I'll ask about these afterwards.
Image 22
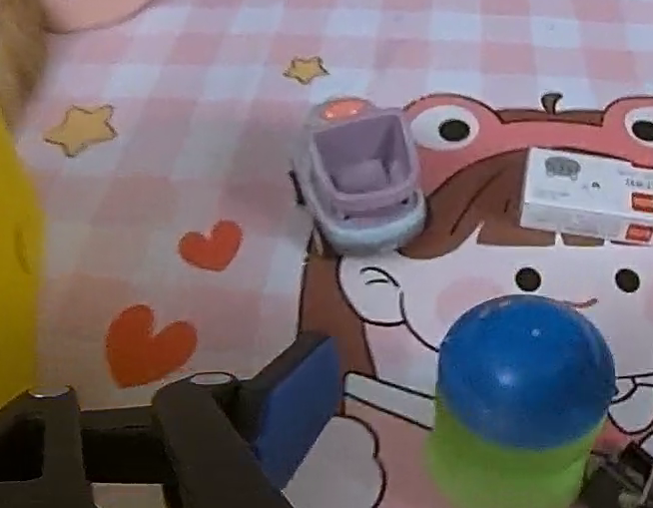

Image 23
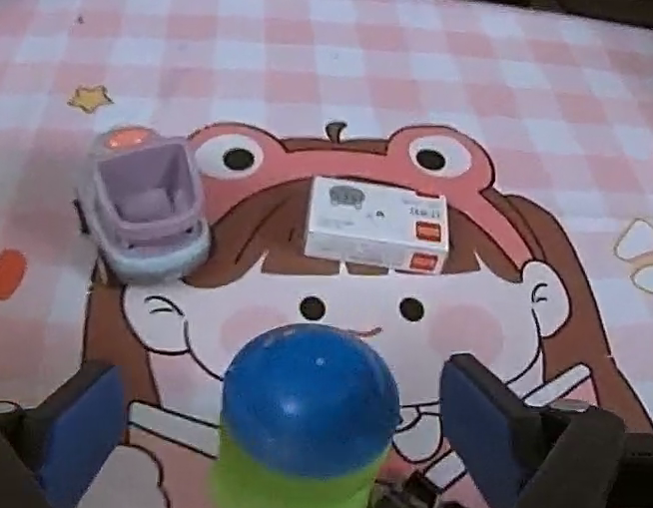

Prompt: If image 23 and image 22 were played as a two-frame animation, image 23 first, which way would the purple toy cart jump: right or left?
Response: right

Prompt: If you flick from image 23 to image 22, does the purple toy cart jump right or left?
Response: right

